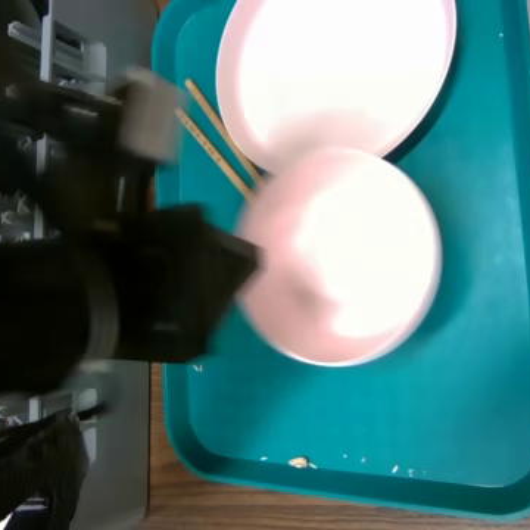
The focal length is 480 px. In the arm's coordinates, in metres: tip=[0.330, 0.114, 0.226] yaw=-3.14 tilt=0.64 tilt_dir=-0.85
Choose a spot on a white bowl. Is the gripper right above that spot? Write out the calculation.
White bowl: at (339, 221)
Where the gripper would land: (473, 332)
Offset right in the image ~ -0.080 m
Offset up in the image ~ 0.071 m
Image right, in the arm's axes = (cos(yaw), sin(yaw)) = (cos(-3.14), sin(-3.14)) = (-1.000, -0.002)
Image up, in the arm's axes = (-sin(yaw), cos(yaw)) = (0.002, -1.000)
Move = offset right * image right + offset up * image up = -0.080 * (-1.000, -0.002) + 0.071 * (0.002, -1.000) = (0.080, -0.071) m
New position = tip + move = (0.330, 0.114) + (0.080, -0.071) = (0.410, 0.043) m
Distance to move = sqrt(0.080**2 + (-0.071)**2) = 0.107 m
Lined up (within 0.02 m)? 0.107 >= 0.02, so no
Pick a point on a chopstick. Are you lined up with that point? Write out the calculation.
Chopstick: at (202, 103)
Where the gripper would land: (473, 332)
Offset right in the image ~ -0.220 m
Offset up in the image ~ 0.183 m
Image right, in the arm's axes = (cos(yaw), sin(yaw)) = (cos(-3.14), sin(-3.14)) = (-1.000, -0.002)
Image up, in the arm's axes = (-sin(yaw), cos(yaw)) = (0.002, -1.000)
Move = offset right * image right + offset up * image up = -0.220 * (-1.000, -0.002) + 0.183 * (0.002, -1.000) = (0.220, -0.183) m
New position = tip + move = (0.330, 0.114) + (0.220, -0.183) = (0.550, -0.069) m
Distance to move = sqrt(0.220**2 + (-0.183)**2) = 0.286 m
Lined up (within 0.02 m)? 0.286 >= 0.02, so no
